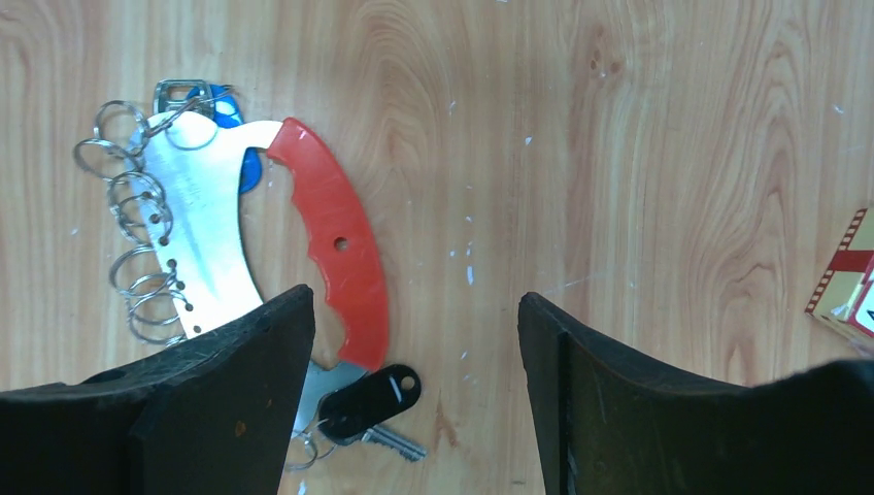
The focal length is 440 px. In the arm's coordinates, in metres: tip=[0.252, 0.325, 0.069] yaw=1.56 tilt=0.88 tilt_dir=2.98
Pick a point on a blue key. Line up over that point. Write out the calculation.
Blue key: at (229, 116)
Going straight down, the gripper lands at: (398, 283)
Error right in the image ≈ -0.074 m
Error up in the image ≈ 0.075 m
Image right, in the arm's axes = (cos(yaw), sin(yaw)) = (cos(1.56), sin(1.56)) = (0.011, 1.000)
Image up, in the arm's axes = (-sin(yaw), cos(yaw)) = (-1.000, 0.011)
Move = error right × image right + error up × image up = -0.074 × (0.011, 1.000) + 0.075 × (-1.000, 0.011) = (-0.076, -0.073) m
Target = tip + move = (0.252, 0.325) + (-0.076, -0.073) = (0.176, 0.252) m
Length of the move = √((-0.076)² + (-0.073)²) = 0.105 m
Lined up before the move (within 0.02 m)? 0.105 ≥ 0.02, so no
